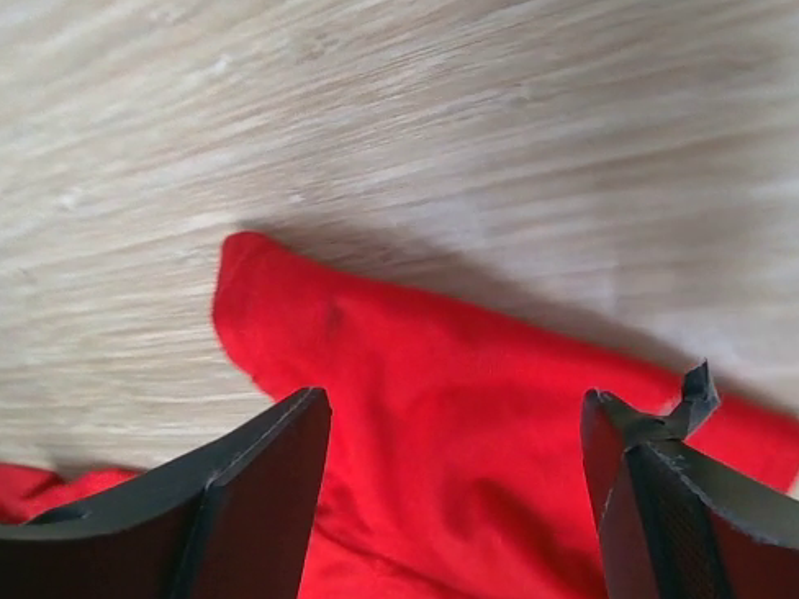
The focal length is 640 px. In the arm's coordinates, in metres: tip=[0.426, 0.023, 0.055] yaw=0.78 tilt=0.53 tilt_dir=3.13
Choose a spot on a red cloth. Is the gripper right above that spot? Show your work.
Red cloth: pixel (452, 598)
Going straight down, the gripper lands at: (497, 339)
Offset right in the picture: about -0.017 m
Offset up in the picture: about -0.125 m
Picture right, in the arm's axes = (cos(yaw), sin(yaw)) = (cos(0.78), sin(0.78)) = (0.711, 0.703)
Picture up, in the arm's axes = (-sin(yaw), cos(yaw)) = (-0.703, 0.711)
Move = offset right * picture right + offset up * picture up = -0.017 * (0.711, 0.703) + (-0.125) * (-0.703, 0.711) = (0.076, -0.101) m
New position = tip + move = (0.426, 0.023) + (0.076, -0.101) = (0.502, -0.078) m
Distance to move = sqrt(0.076^2 + (-0.101)^2) = 0.126 m
Lined up (within 0.02 m)? 0.126 >= 0.02, so no
